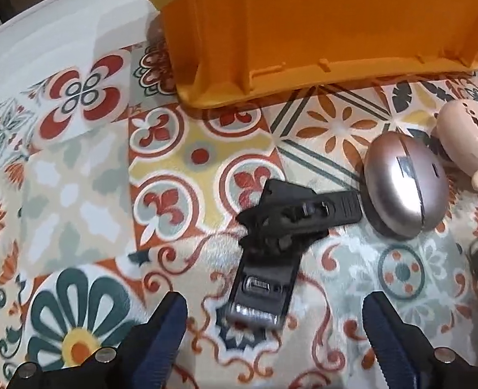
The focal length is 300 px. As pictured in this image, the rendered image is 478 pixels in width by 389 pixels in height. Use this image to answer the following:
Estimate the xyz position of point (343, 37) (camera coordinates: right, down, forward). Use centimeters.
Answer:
(6.7, -10.9, 17.3)

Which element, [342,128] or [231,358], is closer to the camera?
[231,358]

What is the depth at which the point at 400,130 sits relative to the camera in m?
0.18

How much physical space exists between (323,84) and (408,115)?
0.07 meters

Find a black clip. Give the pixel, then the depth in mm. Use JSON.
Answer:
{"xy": [278, 244], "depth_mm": 117}

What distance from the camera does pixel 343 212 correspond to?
10.8 centimetres

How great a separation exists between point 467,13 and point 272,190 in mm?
218

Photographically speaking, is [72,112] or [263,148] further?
[72,112]

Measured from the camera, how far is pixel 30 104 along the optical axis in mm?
225

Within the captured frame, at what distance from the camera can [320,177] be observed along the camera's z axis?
0.17 m

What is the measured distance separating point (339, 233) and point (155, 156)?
0.393 feet

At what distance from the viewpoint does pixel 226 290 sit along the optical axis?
0.14 m

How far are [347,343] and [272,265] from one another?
5.8 cm

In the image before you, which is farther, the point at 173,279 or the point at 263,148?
the point at 263,148

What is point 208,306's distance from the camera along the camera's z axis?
14.1 cm

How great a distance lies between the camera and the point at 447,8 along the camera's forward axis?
0.15 meters

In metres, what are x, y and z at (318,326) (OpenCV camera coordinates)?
(0.038, 0.065, 0.133)

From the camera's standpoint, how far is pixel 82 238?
6.35 inches
